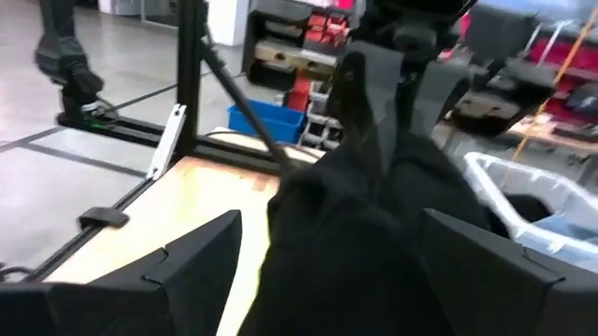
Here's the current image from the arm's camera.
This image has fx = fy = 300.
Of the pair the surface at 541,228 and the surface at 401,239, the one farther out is the surface at 541,228.
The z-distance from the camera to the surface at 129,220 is 43.5 cm.
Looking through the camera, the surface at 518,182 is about 55.2 cm away.
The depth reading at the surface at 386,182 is 13.8 cm.
